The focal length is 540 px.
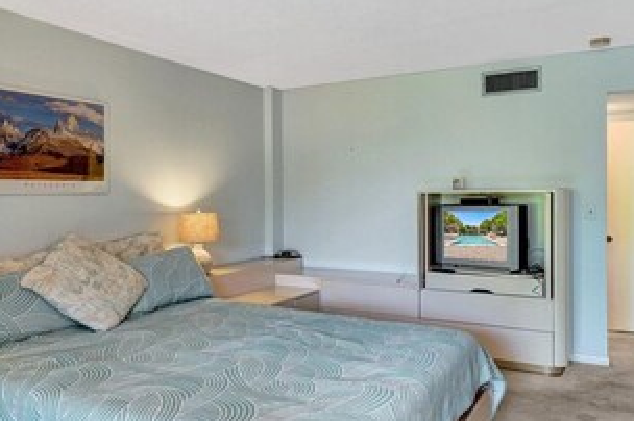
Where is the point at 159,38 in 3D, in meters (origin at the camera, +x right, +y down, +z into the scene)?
(-1.13, -1.22, 3.71)

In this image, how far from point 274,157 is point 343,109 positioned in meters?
0.88

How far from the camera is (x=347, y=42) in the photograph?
4.04 metres

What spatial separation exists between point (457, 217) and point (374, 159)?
105 cm

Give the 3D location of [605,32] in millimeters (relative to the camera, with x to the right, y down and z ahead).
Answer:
(1976, -1246, 3975)

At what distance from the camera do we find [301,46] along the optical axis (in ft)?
13.4

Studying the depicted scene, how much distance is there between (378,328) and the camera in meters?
3.00

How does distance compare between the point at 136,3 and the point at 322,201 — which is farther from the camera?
the point at 322,201

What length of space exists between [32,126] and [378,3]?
2.24m

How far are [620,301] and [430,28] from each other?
3.50 meters

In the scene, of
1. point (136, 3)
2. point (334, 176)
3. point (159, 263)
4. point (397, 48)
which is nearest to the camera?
point (136, 3)

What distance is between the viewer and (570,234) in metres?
4.54

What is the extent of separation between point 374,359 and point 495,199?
2.65 metres

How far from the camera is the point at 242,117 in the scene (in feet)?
17.3

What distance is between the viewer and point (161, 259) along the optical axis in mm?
3590

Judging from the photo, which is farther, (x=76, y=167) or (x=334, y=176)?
(x=334, y=176)

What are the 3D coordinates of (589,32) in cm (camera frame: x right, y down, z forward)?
(186, -124, 395)

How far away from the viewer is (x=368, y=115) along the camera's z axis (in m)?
5.32

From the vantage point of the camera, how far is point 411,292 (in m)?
4.63

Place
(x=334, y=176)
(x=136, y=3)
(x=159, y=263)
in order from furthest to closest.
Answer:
(x=334, y=176) → (x=159, y=263) → (x=136, y=3)

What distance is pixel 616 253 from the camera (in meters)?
5.53

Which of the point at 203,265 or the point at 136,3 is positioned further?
the point at 203,265

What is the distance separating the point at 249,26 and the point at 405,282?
8.33 ft
